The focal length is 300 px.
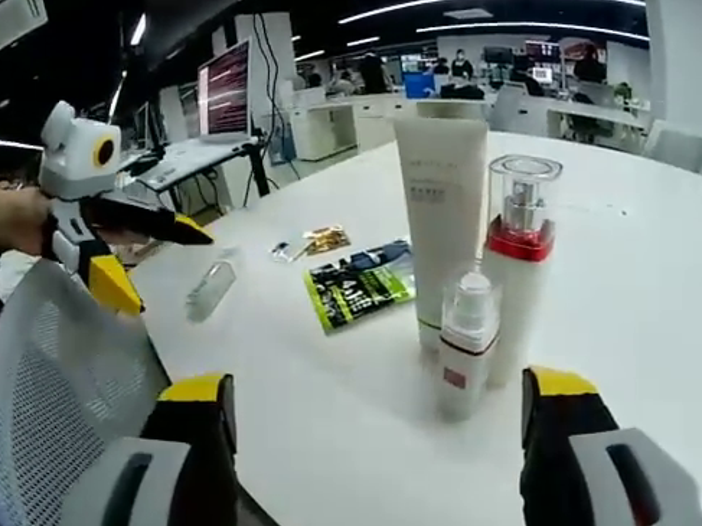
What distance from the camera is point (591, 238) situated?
33.4cm

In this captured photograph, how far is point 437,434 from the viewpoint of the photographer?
7.38 inches

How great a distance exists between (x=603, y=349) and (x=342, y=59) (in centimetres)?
603.8

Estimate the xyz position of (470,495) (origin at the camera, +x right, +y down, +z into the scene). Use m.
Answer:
(0.071, 0.151, 0.142)

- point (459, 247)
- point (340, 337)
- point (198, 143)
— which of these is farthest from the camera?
point (198, 143)

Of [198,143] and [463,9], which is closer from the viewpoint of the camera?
[198,143]

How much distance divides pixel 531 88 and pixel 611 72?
2181 millimetres

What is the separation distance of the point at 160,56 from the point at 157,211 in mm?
753

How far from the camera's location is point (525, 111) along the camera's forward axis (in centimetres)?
174.7

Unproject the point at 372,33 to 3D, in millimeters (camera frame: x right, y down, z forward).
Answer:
(312, -4288, 4543)

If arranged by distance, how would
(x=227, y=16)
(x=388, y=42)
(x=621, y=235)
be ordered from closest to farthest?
(x=621, y=235), (x=227, y=16), (x=388, y=42)

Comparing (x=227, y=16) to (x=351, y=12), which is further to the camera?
(x=351, y=12)

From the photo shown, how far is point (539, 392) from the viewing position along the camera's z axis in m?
0.078

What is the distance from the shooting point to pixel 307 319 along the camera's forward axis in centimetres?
32.0

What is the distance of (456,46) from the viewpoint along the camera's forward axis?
4334 mm

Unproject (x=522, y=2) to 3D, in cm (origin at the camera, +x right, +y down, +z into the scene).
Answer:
(283.2, -444.1, 311.4)

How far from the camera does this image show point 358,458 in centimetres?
18.3

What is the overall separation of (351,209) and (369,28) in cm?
578.3

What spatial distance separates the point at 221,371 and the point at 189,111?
17.773 feet

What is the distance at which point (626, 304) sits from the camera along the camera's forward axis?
225 mm

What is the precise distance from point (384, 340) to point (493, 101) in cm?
250.9

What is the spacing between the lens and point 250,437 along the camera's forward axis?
20.7 centimetres

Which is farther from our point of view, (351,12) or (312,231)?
(351,12)
